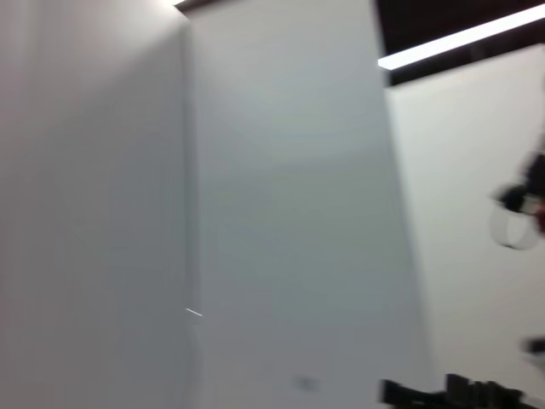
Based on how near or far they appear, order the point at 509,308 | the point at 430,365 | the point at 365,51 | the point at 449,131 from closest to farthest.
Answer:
the point at 430,365 < the point at 365,51 < the point at 509,308 < the point at 449,131

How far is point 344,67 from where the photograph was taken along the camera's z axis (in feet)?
3.52

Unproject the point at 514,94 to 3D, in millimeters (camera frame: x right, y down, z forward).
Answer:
(1070, -487, 2261)

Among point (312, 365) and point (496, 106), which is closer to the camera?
point (312, 365)

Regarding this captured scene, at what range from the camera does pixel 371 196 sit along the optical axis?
972 millimetres

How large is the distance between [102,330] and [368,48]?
73.8 centimetres

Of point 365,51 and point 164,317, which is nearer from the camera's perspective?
point 164,317

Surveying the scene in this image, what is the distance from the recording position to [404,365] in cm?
86.9

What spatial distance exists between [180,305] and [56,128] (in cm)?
38.4

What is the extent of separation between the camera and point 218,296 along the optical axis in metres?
1.02

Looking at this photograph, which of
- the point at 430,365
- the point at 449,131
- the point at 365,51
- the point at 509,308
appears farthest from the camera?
the point at 449,131

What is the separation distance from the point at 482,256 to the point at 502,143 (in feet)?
1.64

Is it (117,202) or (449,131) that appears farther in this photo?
(449,131)

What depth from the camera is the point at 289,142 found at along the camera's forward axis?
1071mm

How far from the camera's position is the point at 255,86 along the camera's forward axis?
3.756 feet

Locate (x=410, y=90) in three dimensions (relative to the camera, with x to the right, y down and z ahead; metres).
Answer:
(0.668, -0.542, 2.434)

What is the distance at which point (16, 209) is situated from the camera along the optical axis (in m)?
0.68

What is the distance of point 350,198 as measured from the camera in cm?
98.5

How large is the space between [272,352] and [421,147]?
1.63 metres

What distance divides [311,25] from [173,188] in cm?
46.5

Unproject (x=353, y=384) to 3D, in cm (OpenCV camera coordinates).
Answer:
(14.8, 30.2, 88.6)

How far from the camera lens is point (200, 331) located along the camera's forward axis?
1001 mm

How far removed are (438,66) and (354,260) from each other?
2354 mm
